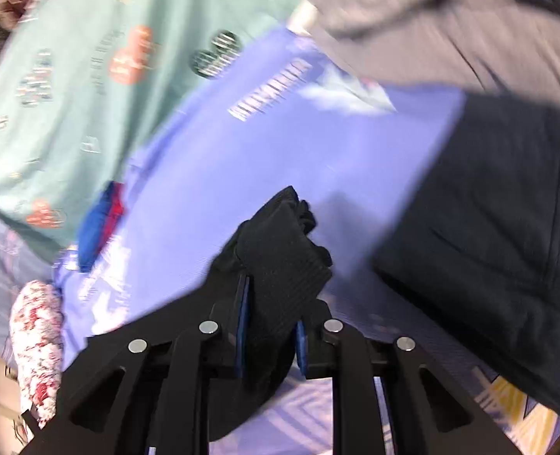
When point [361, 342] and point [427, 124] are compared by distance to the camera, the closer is point [361, 342].
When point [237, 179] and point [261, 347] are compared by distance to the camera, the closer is point [261, 347].
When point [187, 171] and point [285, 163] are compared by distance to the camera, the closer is point [285, 163].
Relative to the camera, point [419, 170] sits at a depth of seven inches.
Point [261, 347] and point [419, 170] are seven inches apart.
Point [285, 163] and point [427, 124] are seven inches apart.
